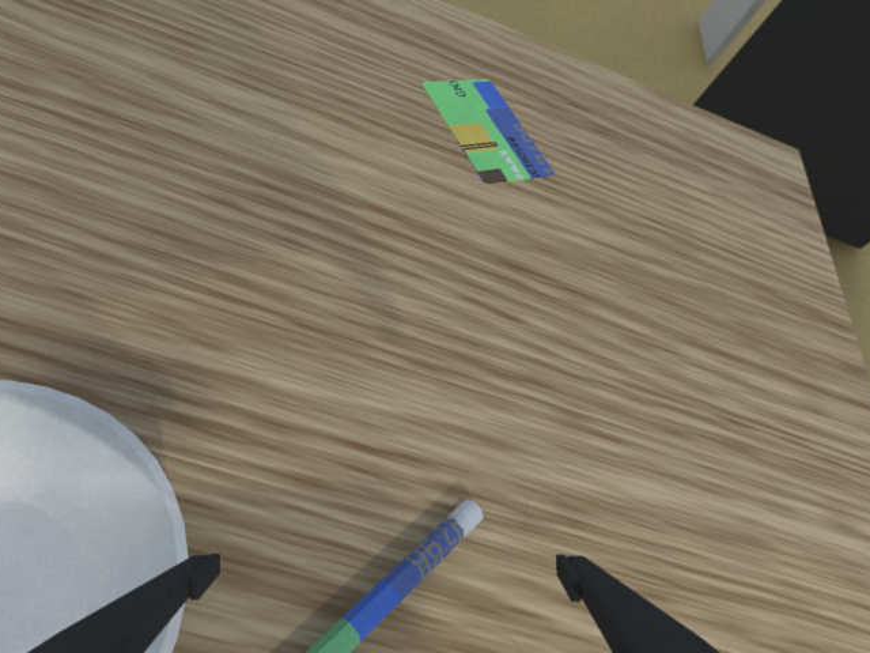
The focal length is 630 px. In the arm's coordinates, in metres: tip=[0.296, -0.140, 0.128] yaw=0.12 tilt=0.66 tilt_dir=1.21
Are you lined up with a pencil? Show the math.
Pencil: at (398, 581)
Where the gripper would land, going straight down: (329, 606)
Error right in the image ≈ 0.022 m
Error up in the image ≈ 0.008 m
Image right, in the arm's axes = (cos(yaw), sin(yaw)) = (cos(0.12), sin(0.12)) = (0.993, 0.120)
Image up, in the arm's axes = (-sin(yaw), cos(yaw)) = (-0.120, 0.993)
Move = error right × image right + error up × image up = 0.022 × (0.993, 0.120) + 0.008 × (-0.120, 0.993) = (0.021, 0.011) m
Target = tip + move = (0.296, -0.140) + (0.021, 0.011) = (0.317, -0.129) m
Distance to move = √(0.021² + 0.011²) = 0.024 m
Lined up (within 0.02 m)? 0.024 ≥ 0.02, so no
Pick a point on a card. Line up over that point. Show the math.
Card: at (487, 131)
Where the gripper would land, going straight down: (329, 606)
Error right in the image ≈ 0.078 m
Error up in the image ≈ 0.274 m
Image right, in the arm's axes = (cos(yaw), sin(yaw)) = (cos(0.12), sin(0.12)) = (0.993, 0.120)
Image up, in the arm's axes = (-sin(yaw), cos(yaw)) = (-0.120, 0.993)
Move = error right × image right + error up × image up = 0.078 × (0.993, 0.120) + 0.274 × (-0.120, 0.993) = (0.045, 0.281) m
Target = tip + move = (0.296, -0.140) + (0.045, 0.281) = (0.341, 0.141) m
Distance to move = √(0.045² + 0.281²) = 0.285 m
Already lined up (within 0.02 m)? 0.285 ≥ 0.02, so no
